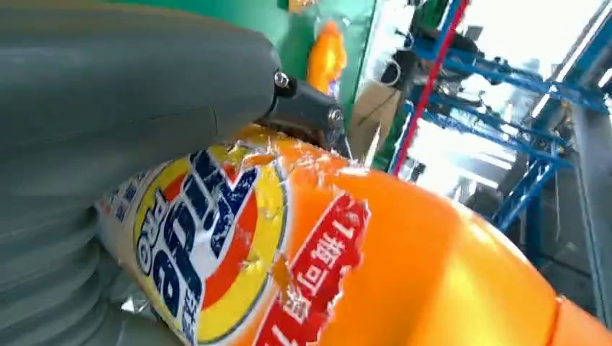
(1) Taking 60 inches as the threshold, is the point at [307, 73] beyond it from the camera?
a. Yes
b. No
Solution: b
